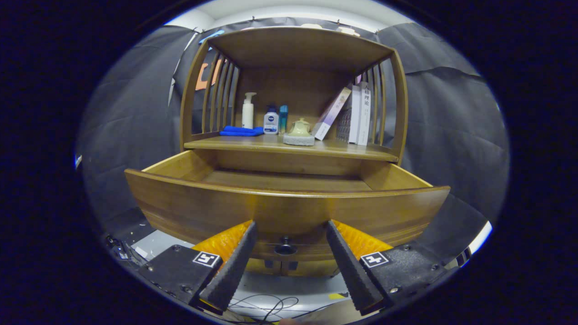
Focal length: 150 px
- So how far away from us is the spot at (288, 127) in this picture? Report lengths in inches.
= 24.4
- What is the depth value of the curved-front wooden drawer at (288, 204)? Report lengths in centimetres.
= 12.7
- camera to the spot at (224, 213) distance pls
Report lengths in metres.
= 0.133
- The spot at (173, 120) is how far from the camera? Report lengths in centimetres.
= 81.7
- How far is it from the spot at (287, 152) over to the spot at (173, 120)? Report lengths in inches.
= 43.2
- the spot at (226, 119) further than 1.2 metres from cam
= No.
